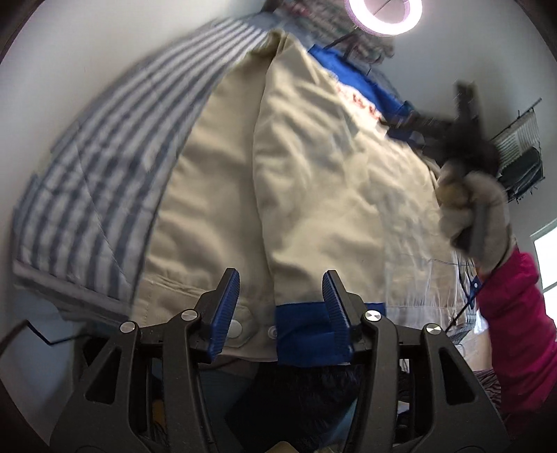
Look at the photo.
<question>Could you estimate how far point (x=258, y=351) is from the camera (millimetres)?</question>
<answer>149 millimetres</answer>
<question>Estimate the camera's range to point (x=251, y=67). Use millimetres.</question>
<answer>284 millimetres</answer>
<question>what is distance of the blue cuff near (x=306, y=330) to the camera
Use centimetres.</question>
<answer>14.3 centimetres</answer>
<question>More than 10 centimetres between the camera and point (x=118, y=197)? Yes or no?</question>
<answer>yes</answer>
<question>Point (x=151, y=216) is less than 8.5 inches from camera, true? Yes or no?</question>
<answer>yes</answer>
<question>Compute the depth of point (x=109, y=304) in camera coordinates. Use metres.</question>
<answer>0.118 metres</answer>
